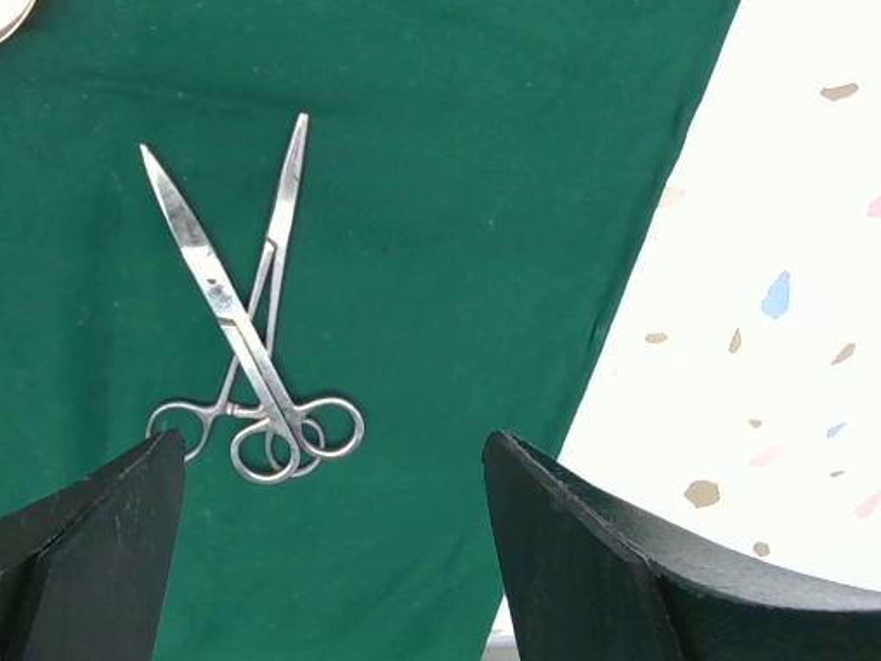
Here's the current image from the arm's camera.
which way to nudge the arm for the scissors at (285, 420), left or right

left

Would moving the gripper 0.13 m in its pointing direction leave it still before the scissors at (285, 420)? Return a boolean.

False

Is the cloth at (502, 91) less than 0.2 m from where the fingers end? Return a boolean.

True

